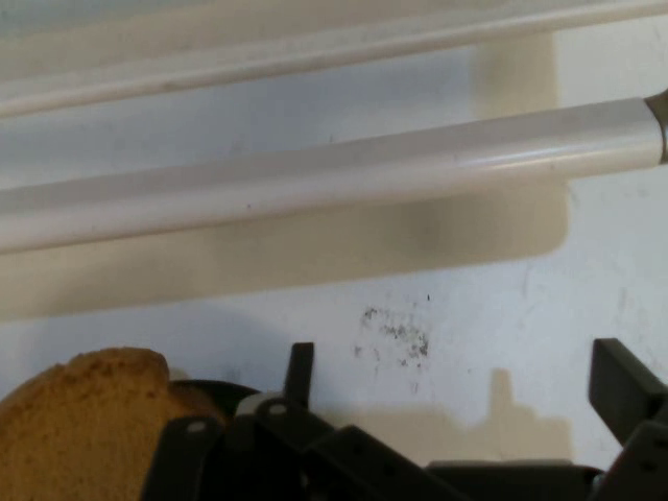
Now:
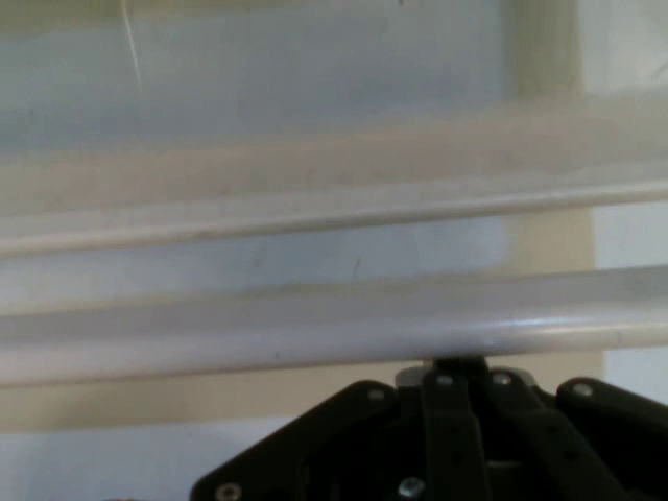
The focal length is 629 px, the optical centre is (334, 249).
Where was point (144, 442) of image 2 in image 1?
[141, 314]
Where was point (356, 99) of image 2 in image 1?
out of view
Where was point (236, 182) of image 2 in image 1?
[195, 37]
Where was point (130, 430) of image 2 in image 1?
[127, 305]
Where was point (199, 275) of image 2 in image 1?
[178, 161]
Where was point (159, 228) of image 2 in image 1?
[127, 81]
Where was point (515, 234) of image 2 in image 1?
[474, 103]
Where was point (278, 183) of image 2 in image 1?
[234, 35]
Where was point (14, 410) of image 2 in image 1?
[16, 295]
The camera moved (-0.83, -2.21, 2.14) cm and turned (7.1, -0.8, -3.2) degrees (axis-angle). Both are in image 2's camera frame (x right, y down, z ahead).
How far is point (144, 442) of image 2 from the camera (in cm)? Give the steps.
Same point in image 1: (141, 314)
Lens distortion: small
Without the rotation = (141, 314) rotated by (-7.1, 0.8, 3.2) degrees = (141, 383)
Parallax in y = 383 - 442 = -59 px
Pixels from centre = 383 - 249 = 134 px
Depth = (focal length × move down - pixels from centre × move ahead) / parallax = (629 × (-2.21) - 134 × 2.14) / (-59) = (-1390.09 - 286.76) / (-59) = -1676.85 / (-59) = 28.4 cm
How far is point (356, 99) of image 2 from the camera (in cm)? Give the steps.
Same point in image 1: out of view, so can't triangulate
Depth ≈ 33.1 cm
